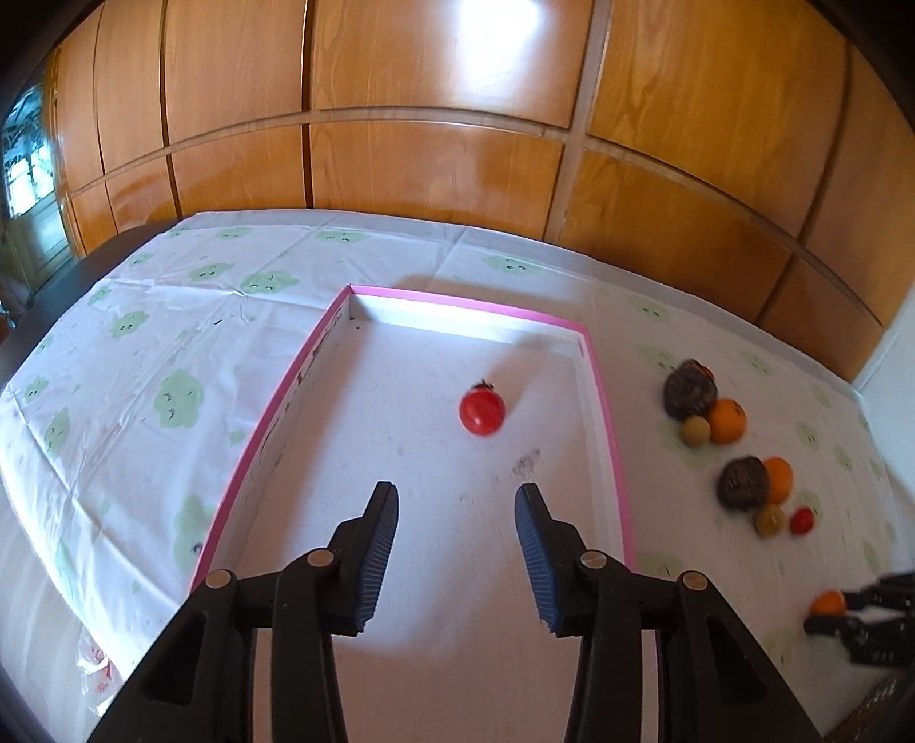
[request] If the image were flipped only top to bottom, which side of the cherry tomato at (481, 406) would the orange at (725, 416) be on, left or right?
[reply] right
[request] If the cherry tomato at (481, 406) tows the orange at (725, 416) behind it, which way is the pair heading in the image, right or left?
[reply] left
